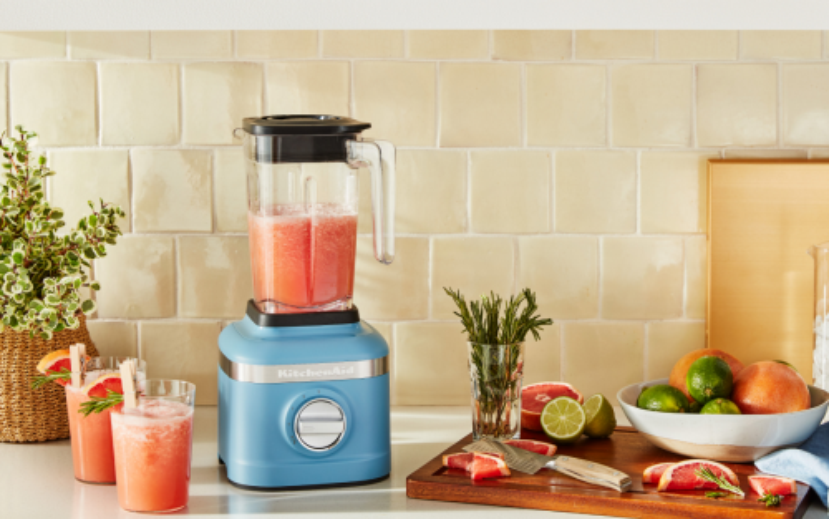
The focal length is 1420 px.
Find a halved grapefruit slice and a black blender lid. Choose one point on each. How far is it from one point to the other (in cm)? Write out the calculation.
Halved grapefruit slice: pixel (690, 478), depth ≈ 143.4 cm
Black blender lid: pixel (302, 125), depth ≈ 149.6 cm
Offset in the image plane ≈ 53.9 cm
Depth offset = 149.6 - 143.4 = 6.2 cm
Total distance = √(offset in the image plane² + depth offset²) = √(53.9² + 6.2²) = 54.3 cm
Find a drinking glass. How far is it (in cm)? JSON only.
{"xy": [155, 448], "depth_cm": 142.5}
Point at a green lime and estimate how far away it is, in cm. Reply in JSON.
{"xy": [664, 400], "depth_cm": 154.5}
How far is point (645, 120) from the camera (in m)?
1.815
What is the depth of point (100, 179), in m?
1.831
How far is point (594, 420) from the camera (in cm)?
159.7
